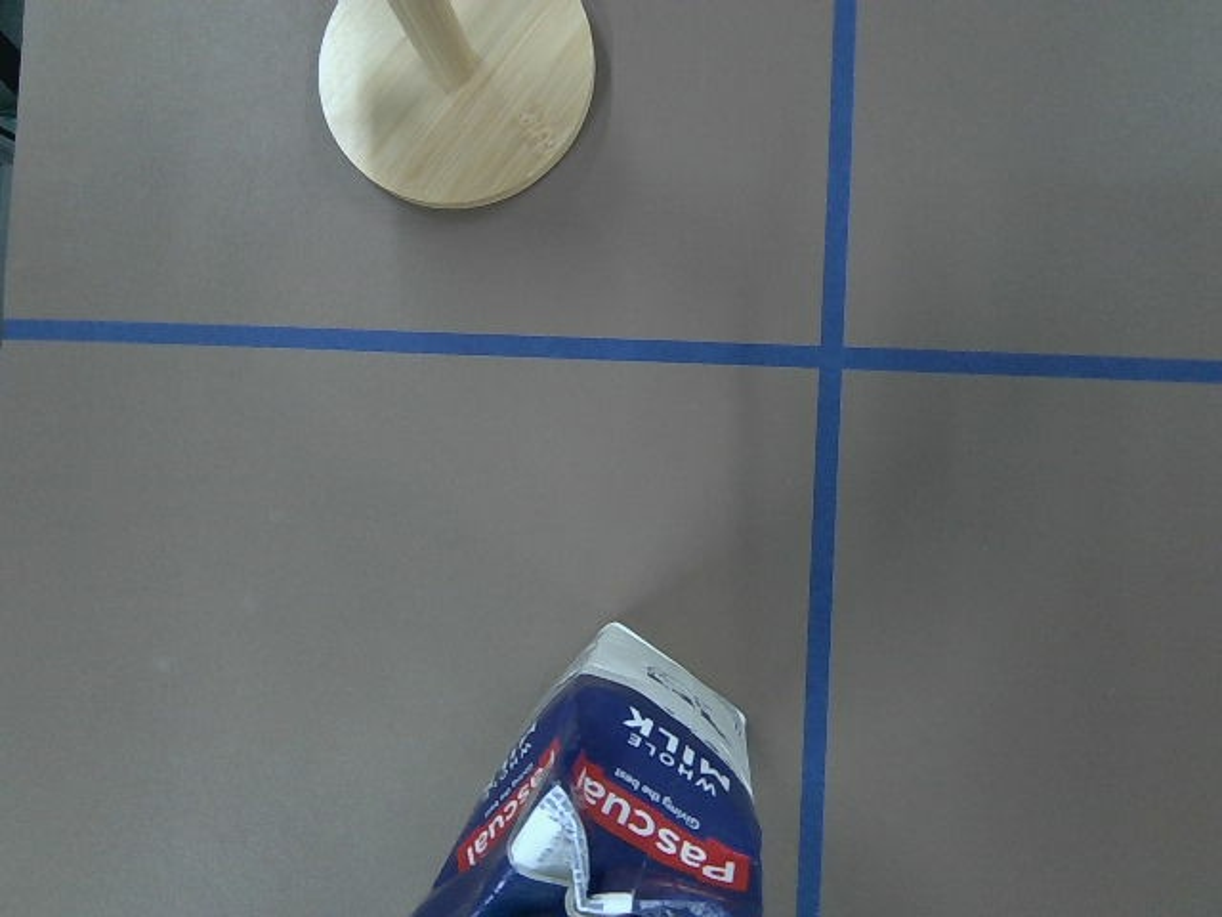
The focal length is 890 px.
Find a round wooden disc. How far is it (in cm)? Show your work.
Position in the image: (472, 144)
Endpoints: (323, 104), (589, 104)
Size in the image = 589 - 323 = 266 px
Physical size: about 12.1 cm
Depth = focal length * physical size / size in the image = 890 * 12.1 / 266 = 40.5 cm
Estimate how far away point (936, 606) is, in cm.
38.7
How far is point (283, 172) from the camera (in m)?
0.42
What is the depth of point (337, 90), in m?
0.40
